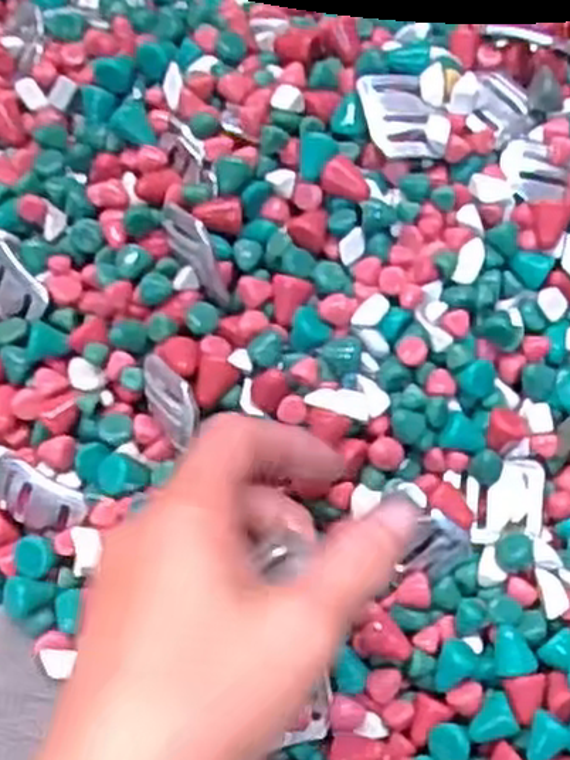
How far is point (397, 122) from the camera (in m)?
0.362
